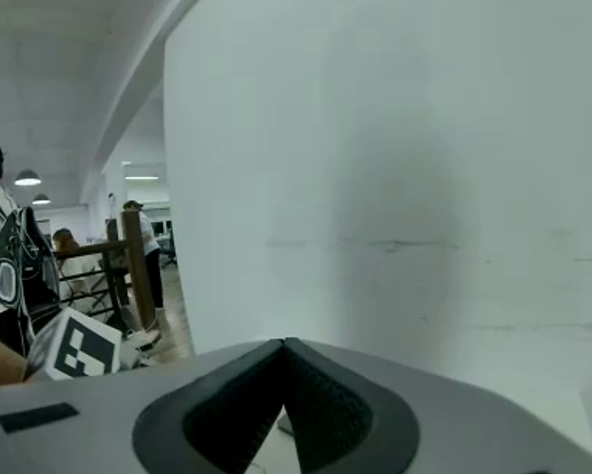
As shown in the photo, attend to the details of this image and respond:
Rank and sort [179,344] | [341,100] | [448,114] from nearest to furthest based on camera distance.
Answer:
[448,114] < [341,100] < [179,344]

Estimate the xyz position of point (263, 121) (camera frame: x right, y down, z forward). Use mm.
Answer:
(-85, -306, 577)

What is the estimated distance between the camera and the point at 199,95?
0.75 metres

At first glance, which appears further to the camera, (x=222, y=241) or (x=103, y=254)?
(x=103, y=254)

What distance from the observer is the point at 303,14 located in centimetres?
44.0

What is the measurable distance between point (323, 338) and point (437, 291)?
300 millimetres

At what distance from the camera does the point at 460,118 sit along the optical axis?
31.5 cm

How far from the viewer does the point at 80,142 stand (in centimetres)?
342.9

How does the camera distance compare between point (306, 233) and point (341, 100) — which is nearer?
point (341, 100)

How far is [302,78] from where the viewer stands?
48.2cm

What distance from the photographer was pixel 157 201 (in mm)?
4200

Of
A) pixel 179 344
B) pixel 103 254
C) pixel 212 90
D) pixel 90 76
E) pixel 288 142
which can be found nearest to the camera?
pixel 288 142

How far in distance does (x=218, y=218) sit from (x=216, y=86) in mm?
459

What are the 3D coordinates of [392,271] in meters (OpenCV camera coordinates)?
(0.186, 0.067, 0.436)

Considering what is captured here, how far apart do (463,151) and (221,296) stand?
32.91 inches

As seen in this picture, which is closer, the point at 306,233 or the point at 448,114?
the point at 448,114

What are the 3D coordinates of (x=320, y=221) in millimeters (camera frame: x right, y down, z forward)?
(56, -35, 520)

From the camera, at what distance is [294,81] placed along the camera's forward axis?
496 millimetres

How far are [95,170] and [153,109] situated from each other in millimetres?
1353

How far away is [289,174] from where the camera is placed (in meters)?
0.55

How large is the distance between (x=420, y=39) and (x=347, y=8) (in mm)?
191

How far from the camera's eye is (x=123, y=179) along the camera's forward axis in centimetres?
344.7

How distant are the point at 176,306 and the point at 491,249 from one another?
3355 mm
